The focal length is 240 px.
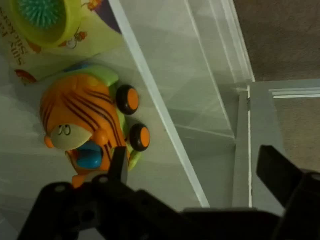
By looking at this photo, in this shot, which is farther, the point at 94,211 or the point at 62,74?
the point at 62,74

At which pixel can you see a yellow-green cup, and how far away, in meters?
[71,26], 0.199 meters

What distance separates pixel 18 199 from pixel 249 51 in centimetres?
76.5

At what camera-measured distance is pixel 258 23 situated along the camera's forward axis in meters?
0.774

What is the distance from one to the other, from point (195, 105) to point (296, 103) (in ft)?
1.657

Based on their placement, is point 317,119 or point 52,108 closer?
point 52,108

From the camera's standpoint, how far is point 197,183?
0.974 feet

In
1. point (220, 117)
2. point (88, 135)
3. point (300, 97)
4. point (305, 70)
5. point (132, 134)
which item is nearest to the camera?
point (88, 135)

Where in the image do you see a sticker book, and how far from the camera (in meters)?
(29, 62), 0.261 meters

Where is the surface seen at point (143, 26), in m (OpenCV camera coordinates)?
(-0.033, -0.190, 0.494)

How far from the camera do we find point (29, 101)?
0.292 m

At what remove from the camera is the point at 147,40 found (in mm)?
506

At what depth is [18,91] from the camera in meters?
0.290

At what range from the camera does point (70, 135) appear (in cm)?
20.8

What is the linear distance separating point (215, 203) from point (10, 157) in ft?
1.139

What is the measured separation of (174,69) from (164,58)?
32 mm

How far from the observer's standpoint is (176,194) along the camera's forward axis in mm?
298

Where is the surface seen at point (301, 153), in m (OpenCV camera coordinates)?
(0.534, 0.128, 0.953)

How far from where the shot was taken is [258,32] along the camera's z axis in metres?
0.786
